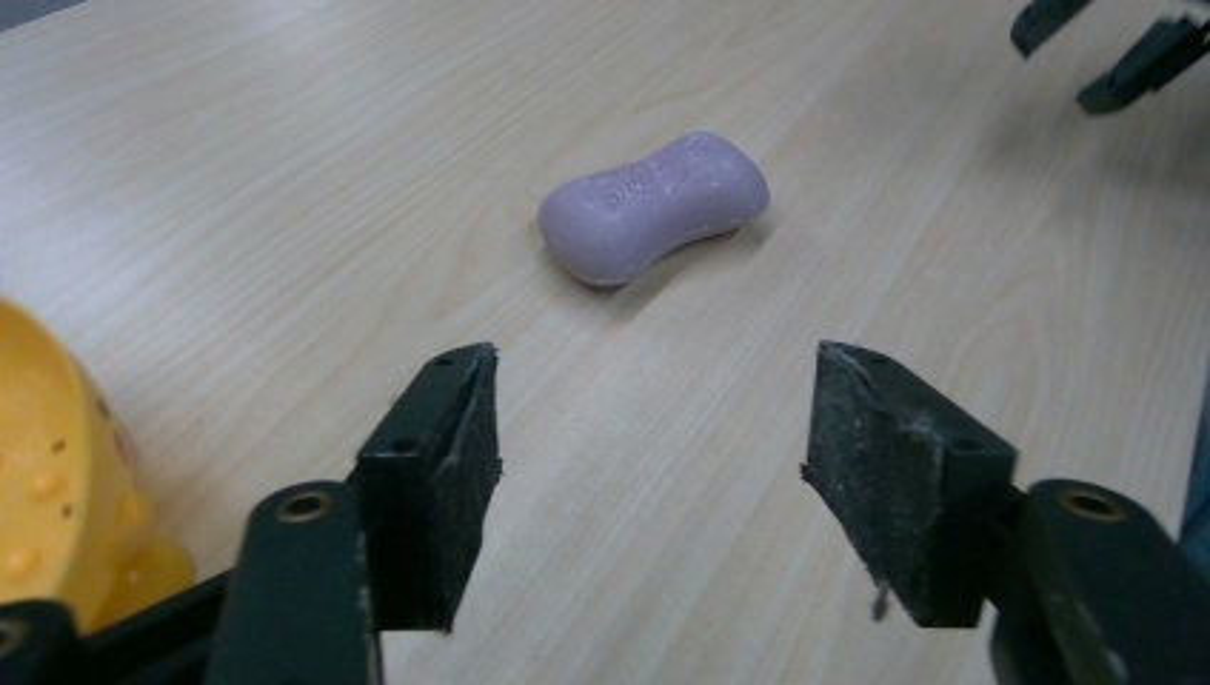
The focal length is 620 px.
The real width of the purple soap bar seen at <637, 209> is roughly 3.6 centimeters.
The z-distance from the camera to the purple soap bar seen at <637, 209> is 22.9 centimeters.
